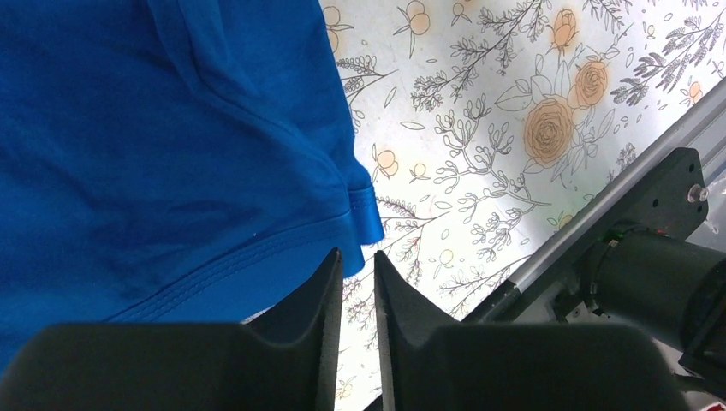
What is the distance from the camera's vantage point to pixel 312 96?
0.502 feet

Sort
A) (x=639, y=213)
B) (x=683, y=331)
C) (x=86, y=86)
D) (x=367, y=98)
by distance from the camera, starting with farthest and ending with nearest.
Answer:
(x=639, y=213) > (x=683, y=331) > (x=367, y=98) > (x=86, y=86)

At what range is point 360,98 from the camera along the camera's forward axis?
0.561ft

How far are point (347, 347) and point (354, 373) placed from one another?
1.9 cm

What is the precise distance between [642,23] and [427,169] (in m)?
0.17

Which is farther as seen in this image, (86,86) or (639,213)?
(639,213)

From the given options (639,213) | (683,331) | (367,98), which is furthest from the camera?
(639,213)

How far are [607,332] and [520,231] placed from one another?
208mm

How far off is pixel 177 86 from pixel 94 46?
0.03 metres

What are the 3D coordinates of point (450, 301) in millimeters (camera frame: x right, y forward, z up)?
(52, 221, -55)

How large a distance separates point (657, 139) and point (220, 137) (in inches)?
11.31

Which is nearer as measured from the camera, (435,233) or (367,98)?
(367,98)

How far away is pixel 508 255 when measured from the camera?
230 mm

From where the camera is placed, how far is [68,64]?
121 millimetres

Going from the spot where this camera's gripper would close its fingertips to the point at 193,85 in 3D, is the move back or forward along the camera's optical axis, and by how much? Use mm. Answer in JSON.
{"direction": "back", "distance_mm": 18}

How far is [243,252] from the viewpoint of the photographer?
0.15 m

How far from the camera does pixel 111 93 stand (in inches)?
4.98

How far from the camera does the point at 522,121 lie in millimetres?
209

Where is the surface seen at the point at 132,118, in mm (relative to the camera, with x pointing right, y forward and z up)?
(-83, 130, 32)

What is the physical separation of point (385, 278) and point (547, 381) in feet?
0.26

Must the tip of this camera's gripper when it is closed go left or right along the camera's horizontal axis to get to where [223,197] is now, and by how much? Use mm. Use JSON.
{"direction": "left", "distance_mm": 54}

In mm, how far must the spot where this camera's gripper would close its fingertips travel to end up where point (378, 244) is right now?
45

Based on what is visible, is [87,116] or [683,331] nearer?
[87,116]

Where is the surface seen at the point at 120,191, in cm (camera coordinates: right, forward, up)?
(-9.0, 13.3, 0.7)

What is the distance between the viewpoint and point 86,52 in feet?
0.40

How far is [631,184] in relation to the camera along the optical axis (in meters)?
0.26

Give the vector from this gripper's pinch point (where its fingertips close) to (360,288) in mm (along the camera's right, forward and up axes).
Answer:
(0, 46, -23)
